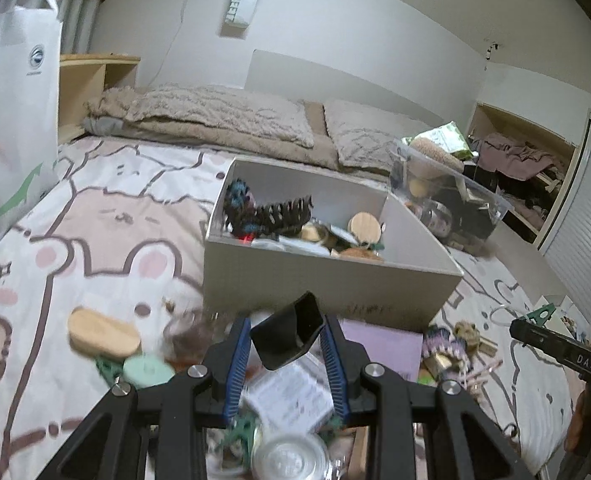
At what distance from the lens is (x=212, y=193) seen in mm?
544

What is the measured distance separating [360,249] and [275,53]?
110.6cm

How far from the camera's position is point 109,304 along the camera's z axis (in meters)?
0.241

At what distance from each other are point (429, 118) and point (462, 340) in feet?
4.850

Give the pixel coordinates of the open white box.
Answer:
(328, 277)

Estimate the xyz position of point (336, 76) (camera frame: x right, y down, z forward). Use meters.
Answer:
(0.214, -0.836, 1.115)

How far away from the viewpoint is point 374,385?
68 mm

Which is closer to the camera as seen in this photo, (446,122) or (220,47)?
(220,47)

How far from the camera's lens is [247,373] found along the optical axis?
20.9 cm

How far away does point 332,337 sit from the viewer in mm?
99

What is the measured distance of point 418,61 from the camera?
1092mm

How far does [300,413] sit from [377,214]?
1.382 feet

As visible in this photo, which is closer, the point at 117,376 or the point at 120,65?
the point at 117,376

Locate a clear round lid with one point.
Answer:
(290, 462)

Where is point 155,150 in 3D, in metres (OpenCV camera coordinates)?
(-0.400, -0.266, 0.639)

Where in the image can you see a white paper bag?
(8,127)

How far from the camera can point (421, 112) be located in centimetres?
127.9

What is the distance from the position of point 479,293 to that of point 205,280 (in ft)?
1.897

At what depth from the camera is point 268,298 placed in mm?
253

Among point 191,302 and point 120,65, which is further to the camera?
point 120,65

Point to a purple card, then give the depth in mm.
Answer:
(382, 341), 239 mm
